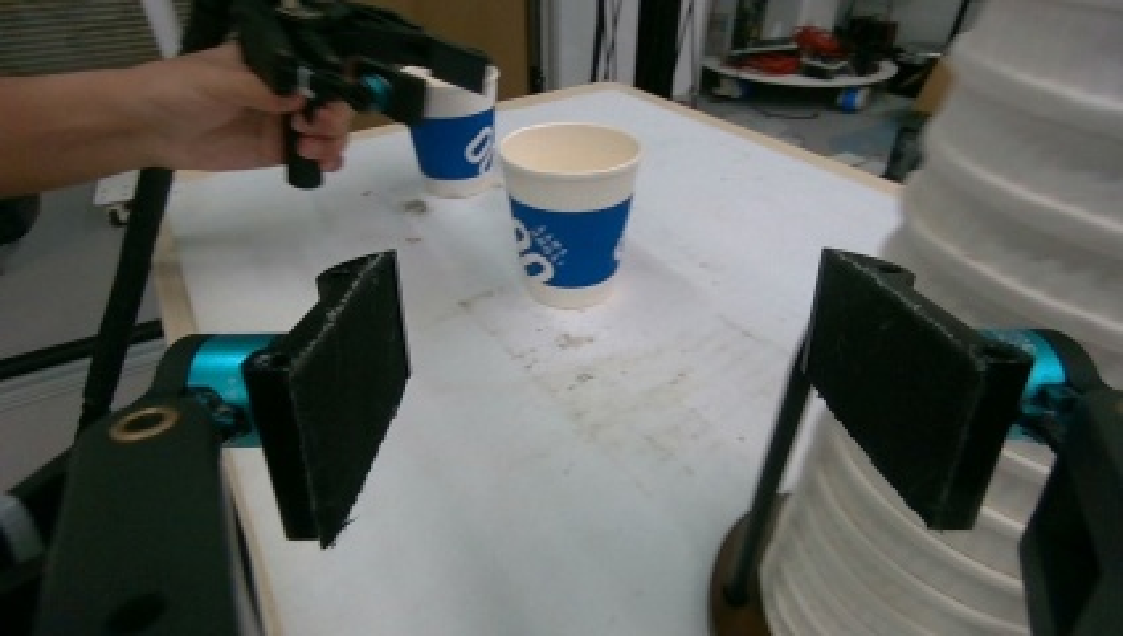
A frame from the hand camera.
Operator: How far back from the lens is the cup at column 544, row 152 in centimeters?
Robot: roughly 34.1 cm
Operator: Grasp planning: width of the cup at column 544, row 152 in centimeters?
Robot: roughly 6.3 cm
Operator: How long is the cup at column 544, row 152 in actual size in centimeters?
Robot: roughly 11.0 cm
